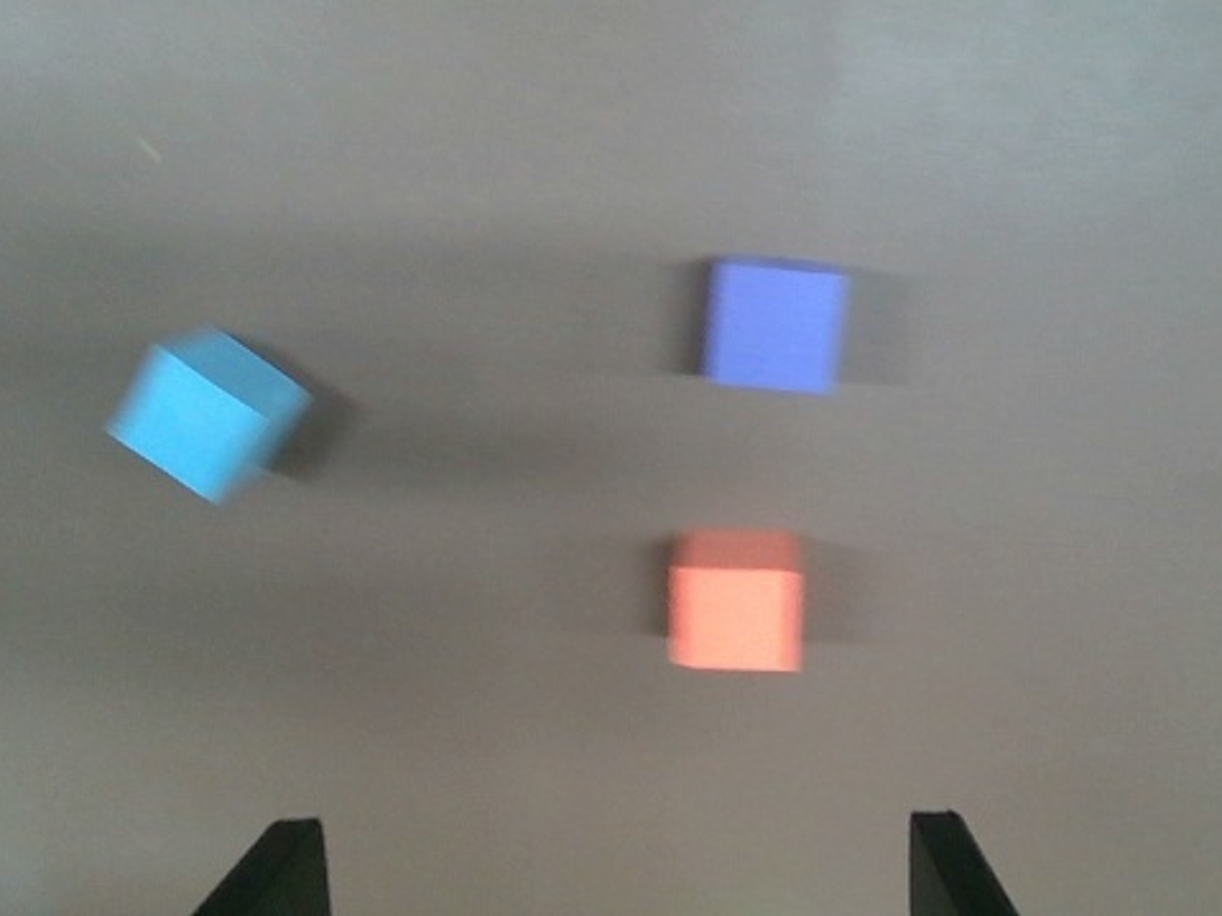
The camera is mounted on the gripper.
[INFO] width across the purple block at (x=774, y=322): 7 centimeters
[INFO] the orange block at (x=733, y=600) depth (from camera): 54 centimeters
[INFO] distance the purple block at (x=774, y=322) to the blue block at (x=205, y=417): 31 centimeters
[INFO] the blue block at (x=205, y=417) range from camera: 52 centimeters
